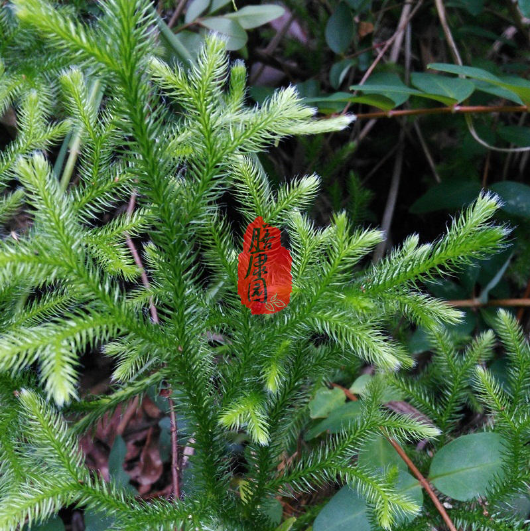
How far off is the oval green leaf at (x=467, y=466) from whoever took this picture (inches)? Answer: 13.0
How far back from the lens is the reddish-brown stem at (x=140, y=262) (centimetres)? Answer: 37.1
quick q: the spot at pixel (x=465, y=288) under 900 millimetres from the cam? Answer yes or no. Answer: yes
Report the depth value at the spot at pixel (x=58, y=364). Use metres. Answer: 0.240
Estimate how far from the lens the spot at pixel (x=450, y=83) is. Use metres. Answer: 0.402
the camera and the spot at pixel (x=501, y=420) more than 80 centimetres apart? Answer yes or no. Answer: no
